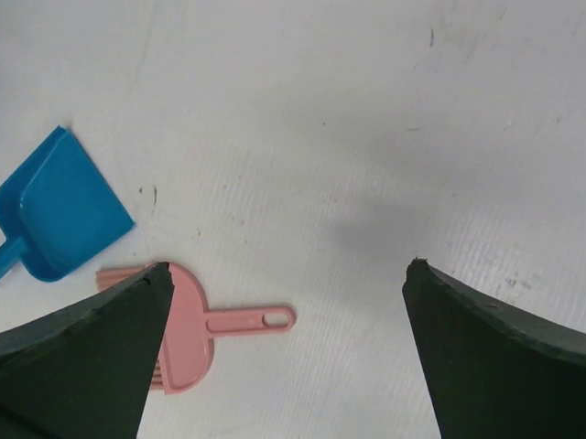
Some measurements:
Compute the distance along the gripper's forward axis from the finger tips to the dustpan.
Roughly 17.5cm
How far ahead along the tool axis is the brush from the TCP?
Roughly 6.9cm
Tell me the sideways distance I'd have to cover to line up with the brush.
Left 8.0cm
